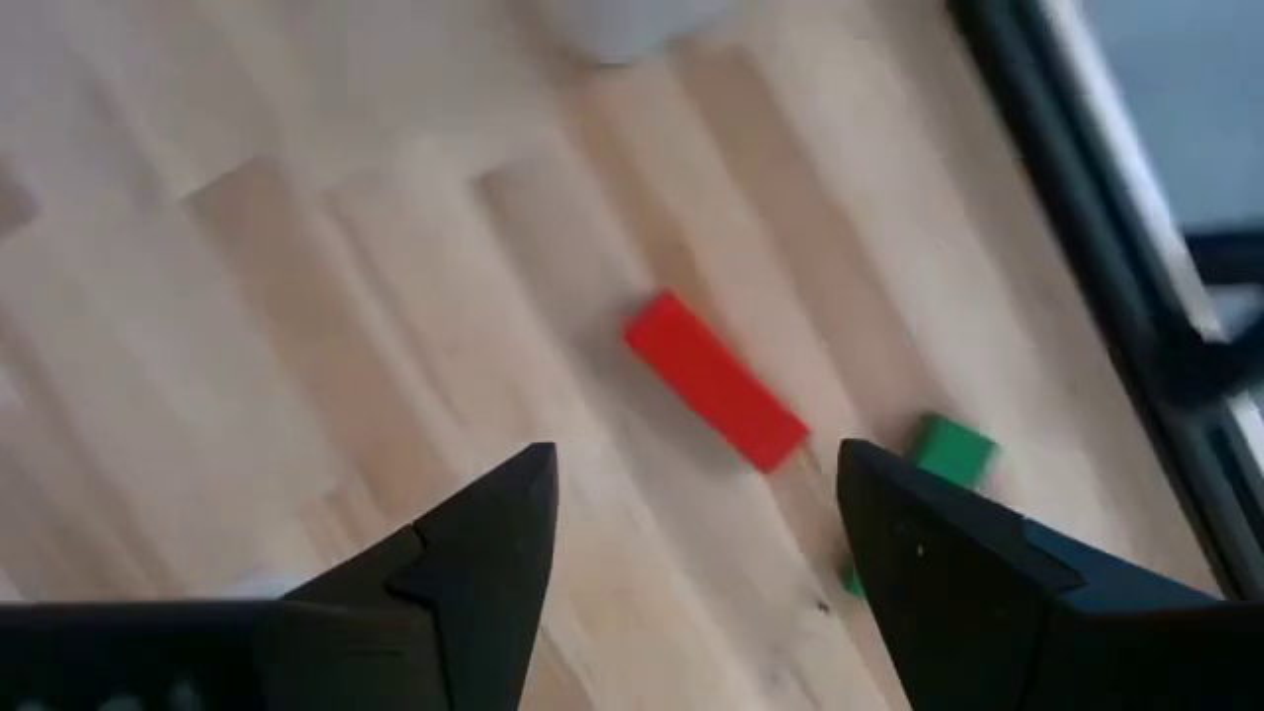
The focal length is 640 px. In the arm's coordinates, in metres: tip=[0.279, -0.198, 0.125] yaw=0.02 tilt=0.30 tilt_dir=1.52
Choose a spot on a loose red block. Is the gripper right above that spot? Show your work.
Loose red block: at (713, 382)
Going straight down, the gripper lands at: (666, 389)
Offset right in the image ≈ 0.017 m
Offset up in the image ≈ 0.003 m
Image right, in the arm's axes = (cos(yaw), sin(yaw)) = (cos(0.02), sin(0.02)) = (1.000, 0.020)
Image up, in the arm's axes = (-sin(yaw), cos(yaw)) = (-0.020, 1.000)
Move = offset right × image right + offset up × image up = 0.017 × (1.000, 0.020) + 0.003 × (-0.020, 1.000) = (0.017, 0.003) m
Goal = tip + move = (0.279, -0.198) + (0.017, 0.003) = (0.296, -0.195) m
Distance to move = √(0.017² + 0.003²) = 0.017 m
Lined up (within 0.02 m)? 0.017 < 0.02, so yes
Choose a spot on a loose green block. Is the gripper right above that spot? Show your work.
Loose green block: at (952, 449)
Going straight down, the gripper lands at: (666, 389)
Offset right in the image ≈ 0.113 m
Offset up in the image ≈ -0.025 m
Image right, in the arm's axes = (cos(yaw), sin(yaw)) = (cos(0.02), sin(0.02)) = (1.000, 0.020)
Image up, in the arm's axes = (-sin(yaw), cos(yaw)) = (-0.020, 1.000)
Move = offset right × image right + offset up × image up = 0.113 × (1.000, 0.020) + (-0.025) × (-0.020, 1.000) = (0.114, -0.023) m
Goal = tip + move = (0.279, -0.198) + (0.114, -0.023) = (0.393, -0.221) m
Distance to move = √(0.114² + (-0.023)²) = 0.116 m
Lined up (within 0.02 m)? 0.116 ≥ 0.02, so no
